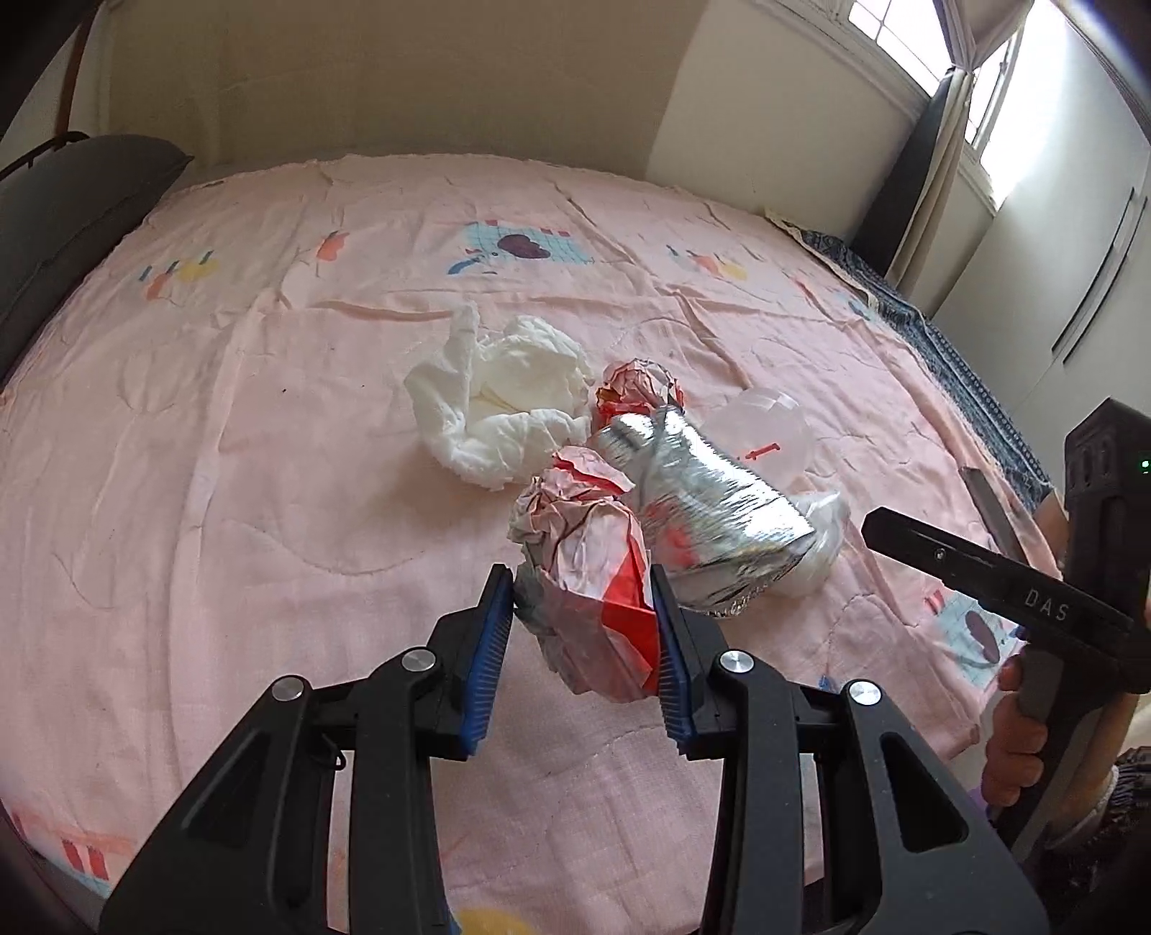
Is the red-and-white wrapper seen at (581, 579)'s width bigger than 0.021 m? yes
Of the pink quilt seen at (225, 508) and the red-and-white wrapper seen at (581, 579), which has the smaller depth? red-and-white wrapper
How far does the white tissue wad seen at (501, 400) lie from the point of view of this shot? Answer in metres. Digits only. 0.197
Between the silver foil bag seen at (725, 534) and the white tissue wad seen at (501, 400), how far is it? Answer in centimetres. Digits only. 11.2
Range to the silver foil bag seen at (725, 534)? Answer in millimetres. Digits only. 146
